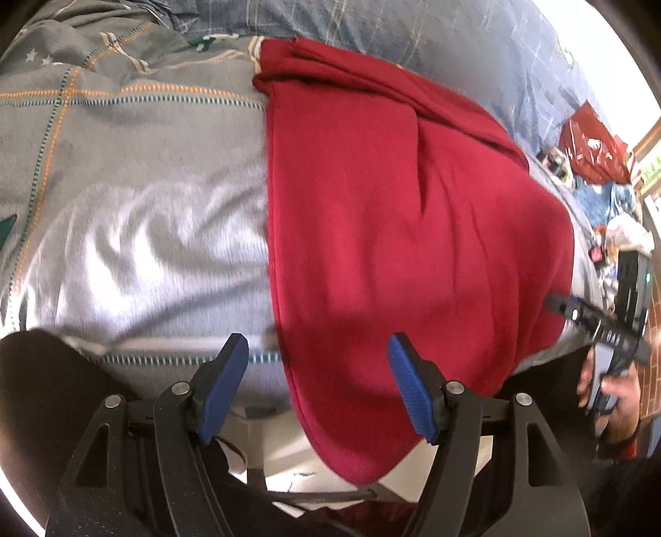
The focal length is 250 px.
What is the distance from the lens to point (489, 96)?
1.157 ft

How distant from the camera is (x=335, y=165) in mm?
139

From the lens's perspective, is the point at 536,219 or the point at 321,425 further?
the point at 536,219

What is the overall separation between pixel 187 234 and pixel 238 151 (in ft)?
0.188

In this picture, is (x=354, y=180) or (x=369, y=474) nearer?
(x=369, y=474)

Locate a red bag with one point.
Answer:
(590,144)

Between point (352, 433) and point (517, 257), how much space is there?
6.62 inches

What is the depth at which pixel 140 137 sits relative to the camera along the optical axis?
0.109 metres

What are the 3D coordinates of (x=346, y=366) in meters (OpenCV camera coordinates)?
(0.013, 0.046, 0.118)

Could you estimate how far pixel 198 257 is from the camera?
0.354 ft

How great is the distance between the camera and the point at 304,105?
0.486 ft

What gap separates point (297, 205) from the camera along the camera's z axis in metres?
0.126

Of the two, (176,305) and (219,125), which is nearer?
(176,305)

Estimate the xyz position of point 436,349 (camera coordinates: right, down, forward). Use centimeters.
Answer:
(6.7, 4.4, 13.1)

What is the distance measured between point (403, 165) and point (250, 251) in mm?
112

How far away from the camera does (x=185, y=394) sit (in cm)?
6.7

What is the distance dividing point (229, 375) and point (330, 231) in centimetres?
8.2

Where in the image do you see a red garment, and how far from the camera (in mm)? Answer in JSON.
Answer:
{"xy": [393, 231], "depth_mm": 139}

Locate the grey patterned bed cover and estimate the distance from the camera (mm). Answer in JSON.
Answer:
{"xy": [136, 215], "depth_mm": 101}

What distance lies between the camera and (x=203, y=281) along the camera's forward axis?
10.7cm
